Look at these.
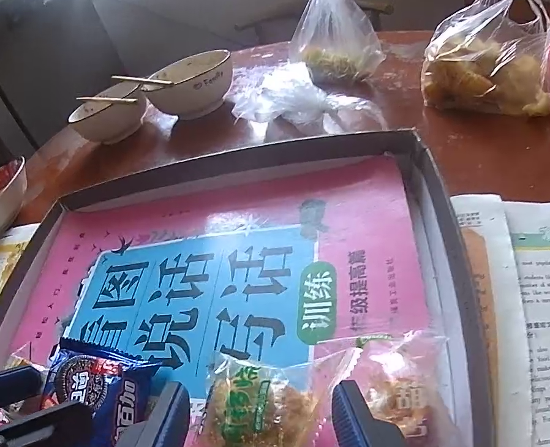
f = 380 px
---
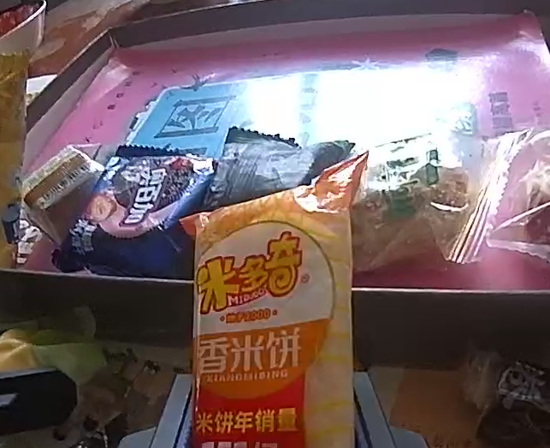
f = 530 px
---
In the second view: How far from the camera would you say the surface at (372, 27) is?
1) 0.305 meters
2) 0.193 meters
1
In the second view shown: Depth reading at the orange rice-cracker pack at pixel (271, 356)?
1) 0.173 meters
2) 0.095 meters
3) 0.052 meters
2
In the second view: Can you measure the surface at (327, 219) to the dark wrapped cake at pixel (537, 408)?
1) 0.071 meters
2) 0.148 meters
1
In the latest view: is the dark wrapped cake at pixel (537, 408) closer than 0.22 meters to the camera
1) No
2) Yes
2
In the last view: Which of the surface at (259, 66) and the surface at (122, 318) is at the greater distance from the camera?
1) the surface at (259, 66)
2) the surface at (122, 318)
1
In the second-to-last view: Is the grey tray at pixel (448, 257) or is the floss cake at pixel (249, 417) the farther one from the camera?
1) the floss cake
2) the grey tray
2
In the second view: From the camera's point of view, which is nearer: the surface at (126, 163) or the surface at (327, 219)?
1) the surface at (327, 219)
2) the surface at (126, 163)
1
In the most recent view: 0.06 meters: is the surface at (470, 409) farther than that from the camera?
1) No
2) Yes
2
